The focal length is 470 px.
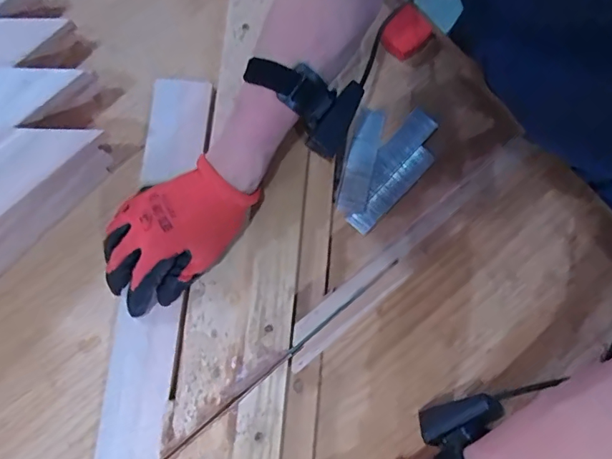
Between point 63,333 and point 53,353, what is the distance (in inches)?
0.81

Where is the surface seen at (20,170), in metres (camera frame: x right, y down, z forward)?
(-0.254, -0.053, 0.415)

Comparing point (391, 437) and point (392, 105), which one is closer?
point (391, 437)

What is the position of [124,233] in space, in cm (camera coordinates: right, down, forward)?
(-16.6, 0.4, 42.7)

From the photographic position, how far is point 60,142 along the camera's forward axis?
0.41m

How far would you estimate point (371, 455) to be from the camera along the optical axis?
1.455 feet

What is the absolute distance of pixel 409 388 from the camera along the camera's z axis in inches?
17.85

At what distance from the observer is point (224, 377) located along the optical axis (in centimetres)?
43.4

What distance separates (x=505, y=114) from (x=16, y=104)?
1.574ft

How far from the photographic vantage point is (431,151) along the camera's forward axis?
19.84 inches

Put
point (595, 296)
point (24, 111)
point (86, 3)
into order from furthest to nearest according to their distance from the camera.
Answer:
point (86, 3) → point (595, 296) → point (24, 111)

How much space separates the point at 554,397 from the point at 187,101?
424 mm

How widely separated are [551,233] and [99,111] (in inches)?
19.52

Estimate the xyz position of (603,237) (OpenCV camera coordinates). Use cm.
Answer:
(31.1, 0.8, 48.7)

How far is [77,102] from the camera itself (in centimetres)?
46.4

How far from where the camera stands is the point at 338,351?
46.0cm

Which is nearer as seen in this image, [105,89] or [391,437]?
[391,437]

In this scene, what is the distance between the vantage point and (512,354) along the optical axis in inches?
18.23

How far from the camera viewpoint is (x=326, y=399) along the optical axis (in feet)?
1.48

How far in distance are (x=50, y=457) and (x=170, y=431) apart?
0.401 feet

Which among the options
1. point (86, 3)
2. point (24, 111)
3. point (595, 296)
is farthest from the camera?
point (86, 3)

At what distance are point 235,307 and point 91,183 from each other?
0.645 ft
